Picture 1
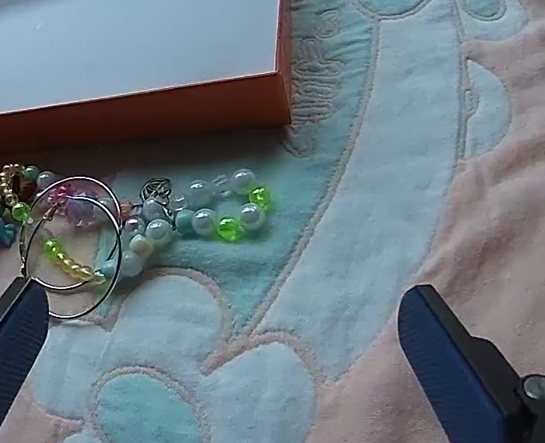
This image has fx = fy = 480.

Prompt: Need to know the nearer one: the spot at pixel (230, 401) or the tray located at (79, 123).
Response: the spot at pixel (230, 401)

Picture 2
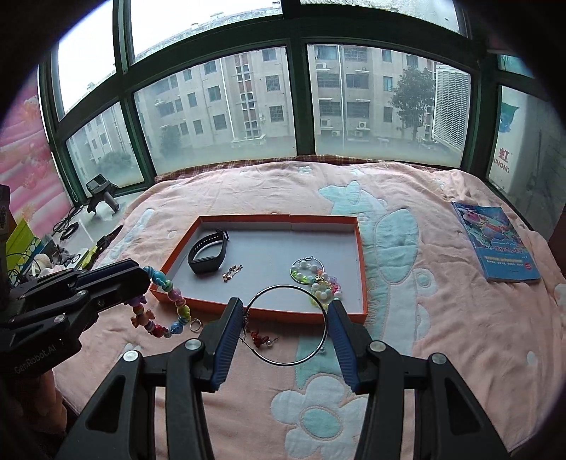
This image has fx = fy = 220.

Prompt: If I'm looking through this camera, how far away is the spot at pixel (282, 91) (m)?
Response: 0.521 m

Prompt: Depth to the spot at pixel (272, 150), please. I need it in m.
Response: 0.652 m

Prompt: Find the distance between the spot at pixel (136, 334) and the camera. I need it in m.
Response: 0.246 m

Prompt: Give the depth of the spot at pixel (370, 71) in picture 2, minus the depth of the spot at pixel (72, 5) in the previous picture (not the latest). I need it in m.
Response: 0.157 m

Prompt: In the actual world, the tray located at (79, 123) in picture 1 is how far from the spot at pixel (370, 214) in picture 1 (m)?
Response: 0.127 m

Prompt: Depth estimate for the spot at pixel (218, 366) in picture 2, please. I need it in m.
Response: 0.072 m

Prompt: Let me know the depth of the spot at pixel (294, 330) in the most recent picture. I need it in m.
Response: 0.244 m

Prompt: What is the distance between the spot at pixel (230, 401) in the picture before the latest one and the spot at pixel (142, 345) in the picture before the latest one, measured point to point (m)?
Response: 0.037 m

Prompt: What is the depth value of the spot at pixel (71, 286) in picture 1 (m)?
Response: 0.172 m

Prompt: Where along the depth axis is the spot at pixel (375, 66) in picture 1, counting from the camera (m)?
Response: 0.202 m

